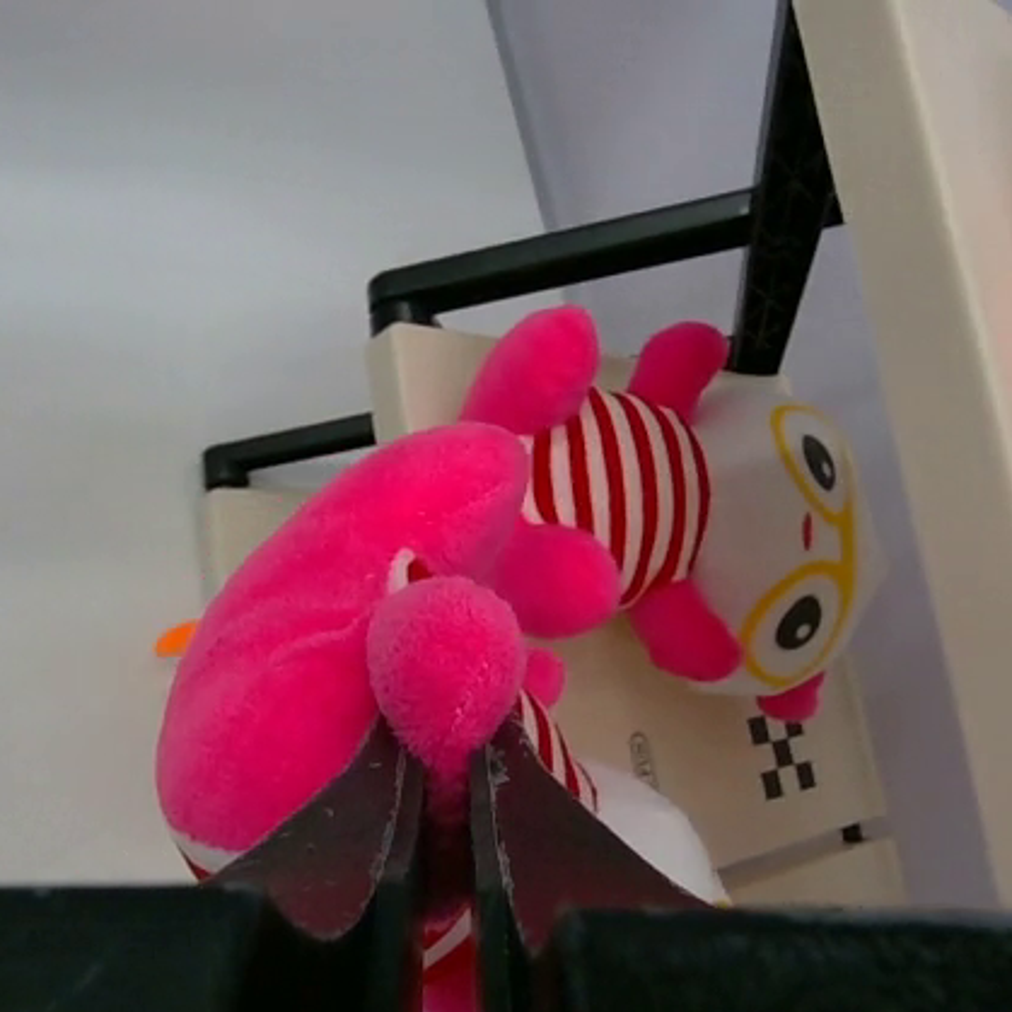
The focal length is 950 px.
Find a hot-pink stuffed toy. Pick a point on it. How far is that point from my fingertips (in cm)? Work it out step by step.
Where the fingertips would meet: pixel (452, 716), depth ≈ 14.9 cm
Hot-pink stuffed toy: pixel (694, 508), depth ≈ 32.8 cm
Ahead = object depth − fingertip depth = 32.8 − 14.9 = 17.9 cm
Right of the fingertips ≈ 7.9 cm
Down from the fingertips ≈ -4.8 cm
Straight-line distance = √(ahead² + right² + down²) = √(17.9² + 7.9² + (-4.8)²) = 20.1 cm
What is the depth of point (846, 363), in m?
0.58
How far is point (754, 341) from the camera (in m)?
0.42
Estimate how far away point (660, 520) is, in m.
0.32
